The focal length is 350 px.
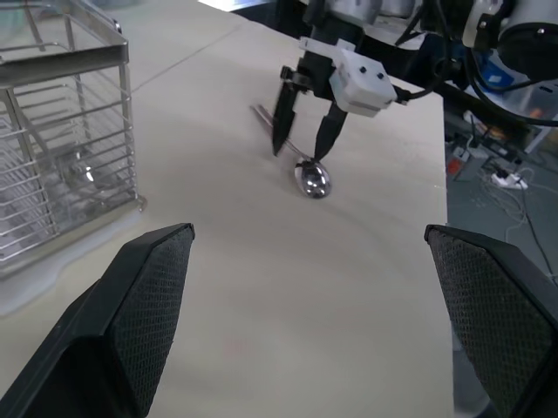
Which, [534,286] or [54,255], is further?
[54,255]

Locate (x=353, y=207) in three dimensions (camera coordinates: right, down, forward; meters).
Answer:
(0.074, -0.002, 0.347)

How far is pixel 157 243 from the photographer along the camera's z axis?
0.079m

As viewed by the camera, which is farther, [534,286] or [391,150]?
[391,150]

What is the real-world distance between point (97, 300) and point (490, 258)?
0.078 m

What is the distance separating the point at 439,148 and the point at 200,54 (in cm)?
37.3

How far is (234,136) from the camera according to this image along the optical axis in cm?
37.9

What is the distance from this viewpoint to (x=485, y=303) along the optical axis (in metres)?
0.073

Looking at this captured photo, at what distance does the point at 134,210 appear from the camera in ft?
0.904

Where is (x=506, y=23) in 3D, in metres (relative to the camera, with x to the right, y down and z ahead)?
(0.183, -0.150, 0.274)

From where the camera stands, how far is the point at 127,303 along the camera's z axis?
0.062m

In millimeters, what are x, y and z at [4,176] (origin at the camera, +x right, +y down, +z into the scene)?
(-154, -19, 191)

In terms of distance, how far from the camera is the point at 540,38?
259mm

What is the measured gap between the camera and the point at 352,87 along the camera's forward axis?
266 mm

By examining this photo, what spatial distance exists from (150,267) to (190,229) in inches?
1.13

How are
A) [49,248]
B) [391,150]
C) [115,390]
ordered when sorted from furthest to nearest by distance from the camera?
[391,150] > [49,248] > [115,390]

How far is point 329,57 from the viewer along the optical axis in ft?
0.961

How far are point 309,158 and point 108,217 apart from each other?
21.0cm

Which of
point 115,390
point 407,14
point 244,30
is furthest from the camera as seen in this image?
point 244,30

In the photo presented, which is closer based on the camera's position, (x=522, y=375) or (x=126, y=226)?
(x=522, y=375)

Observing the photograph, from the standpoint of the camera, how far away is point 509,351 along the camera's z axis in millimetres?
65

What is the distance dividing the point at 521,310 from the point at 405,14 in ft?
1.061
